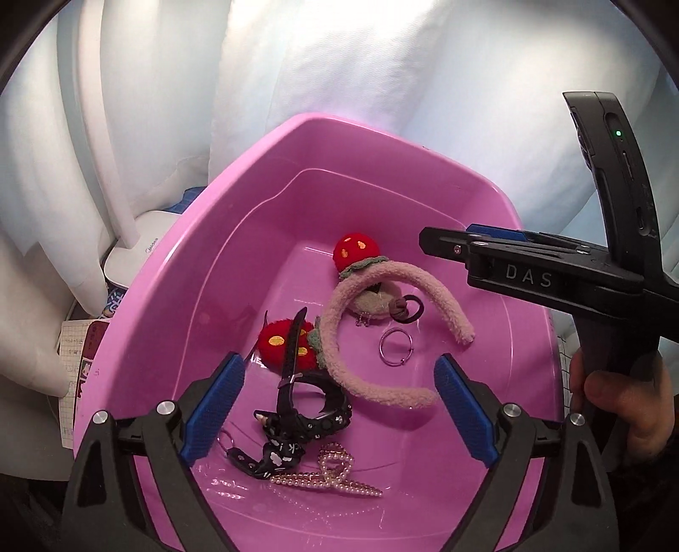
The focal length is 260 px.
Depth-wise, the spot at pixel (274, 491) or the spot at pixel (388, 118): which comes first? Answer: Measured from the camera, the closer of the spot at pixel (274, 491) and the spot at pixel (388, 118) is the spot at pixel (274, 491).
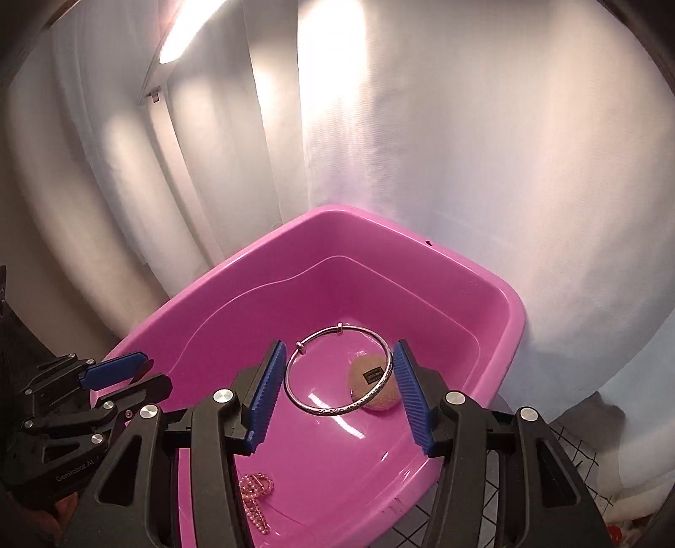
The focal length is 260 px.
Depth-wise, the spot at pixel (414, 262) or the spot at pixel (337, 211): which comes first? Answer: Measured from the camera, the closer of the spot at pixel (414, 262) and the spot at pixel (337, 211) is the spot at pixel (414, 262).
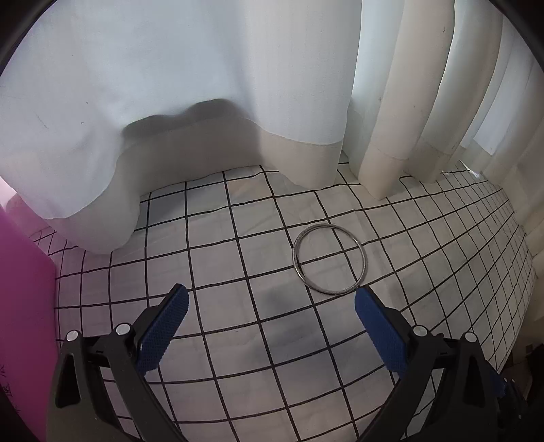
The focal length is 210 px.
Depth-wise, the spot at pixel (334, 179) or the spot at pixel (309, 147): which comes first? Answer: Measured from the camera, the closer of the spot at pixel (334, 179) and the spot at pixel (309, 147) is the spot at pixel (309, 147).
